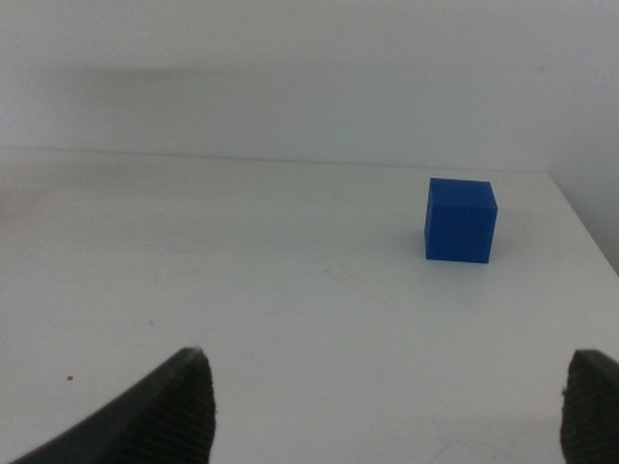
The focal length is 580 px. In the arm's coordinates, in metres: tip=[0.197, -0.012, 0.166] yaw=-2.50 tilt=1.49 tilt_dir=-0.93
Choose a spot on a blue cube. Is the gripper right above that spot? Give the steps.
Blue cube: pixel (461, 221)
Where the gripper would land: below the picture
Error right in the picture: about 0.073 m
Error up in the picture: about 0.320 m
Picture right, in the arm's axes = (cos(yaw), sin(yaw)) = (cos(-2.50), sin(-2.50)) = (-0.801, -0.598)
Picture up, in the arm's axes = (-sin(yaw), cos(yaw)) = (0.598, -0.801)
Move = error right * picture right + error up * picture up = 0.073 * (-0.801, -0.598) + 0.320 * (0.598, -0.801) = (0.133, -0.300) m
Target = tip + move = (0.197, -0.012) + (0.133, -0.300) = (0.330, -0.312) m
Length of the move = sqrt(0.133^2 + (-0.300)^2) = 0.328 m
Lined up (within 0.02 m)? 0.328 >= 0.02, so no
